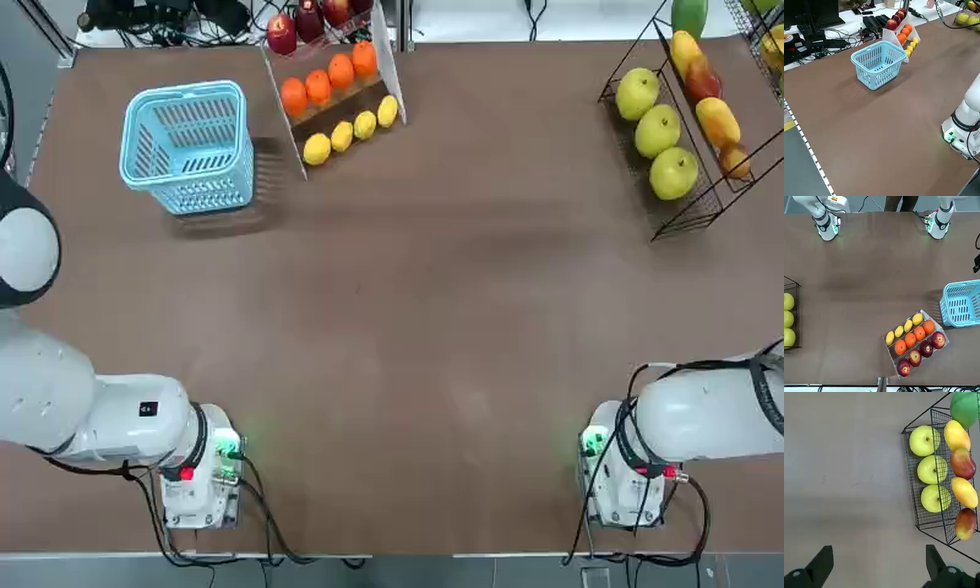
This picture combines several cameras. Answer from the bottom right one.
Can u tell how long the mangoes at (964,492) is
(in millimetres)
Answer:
Around 114 millimetres
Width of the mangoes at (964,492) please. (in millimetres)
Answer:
Around 58 millimetres
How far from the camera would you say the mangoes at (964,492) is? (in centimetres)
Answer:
Around 46.4 centimetres
